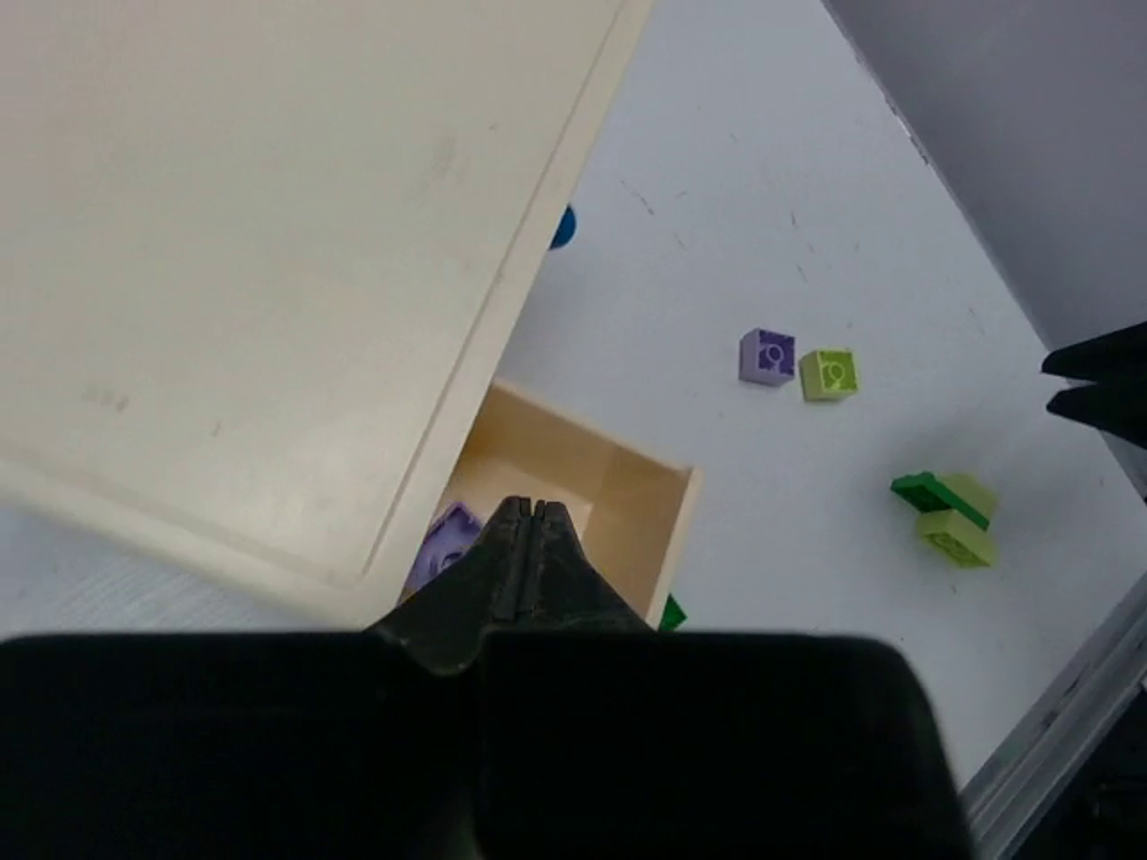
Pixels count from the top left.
In a list sorted by increasing x-coordinate, would an object exactly at the image centre come before or after the yellow-green lego @ (830, 377)?
Answer: before
Which way does the pale purple brick @ (766, 350) travel if it's shoved outward, away from the photo's middle, right or left?
Answer: right
